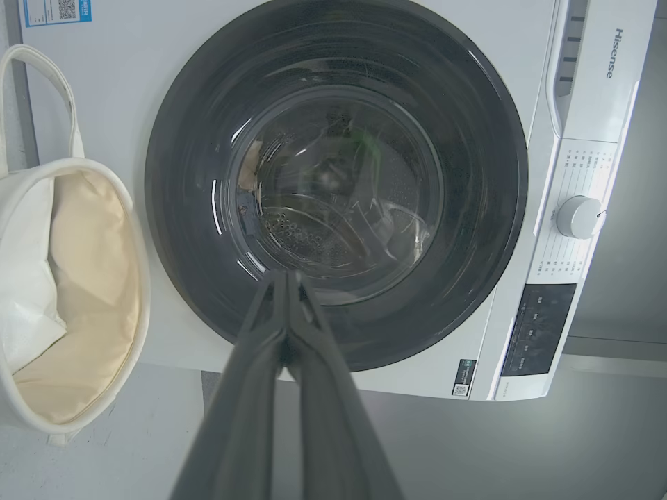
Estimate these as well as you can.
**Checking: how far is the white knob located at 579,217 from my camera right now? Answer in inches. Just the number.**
17.3

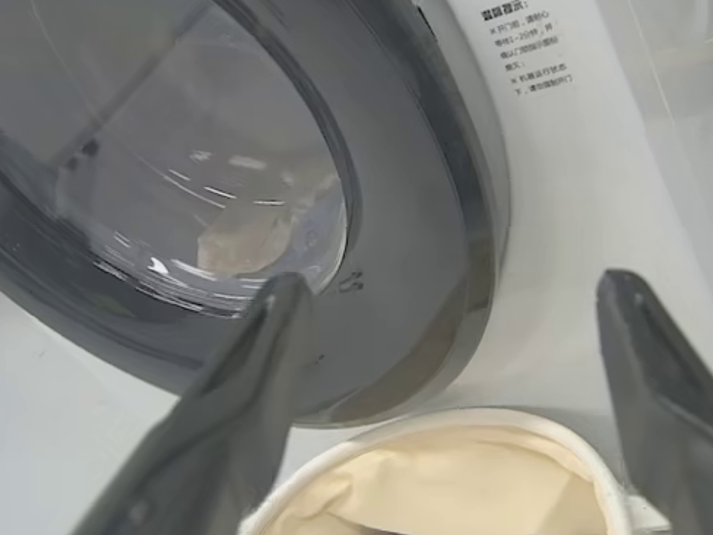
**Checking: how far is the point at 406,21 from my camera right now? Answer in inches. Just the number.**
11.7

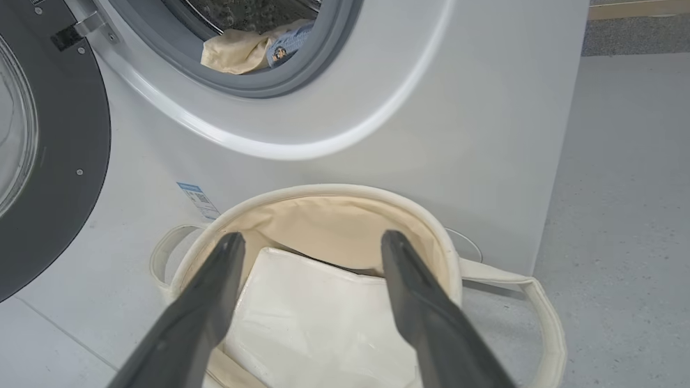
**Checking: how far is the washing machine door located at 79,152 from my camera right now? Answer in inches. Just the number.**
16.3

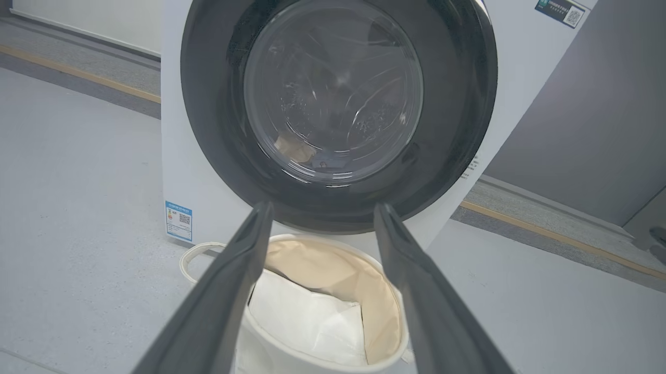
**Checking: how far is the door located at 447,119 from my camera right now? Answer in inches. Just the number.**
15.4

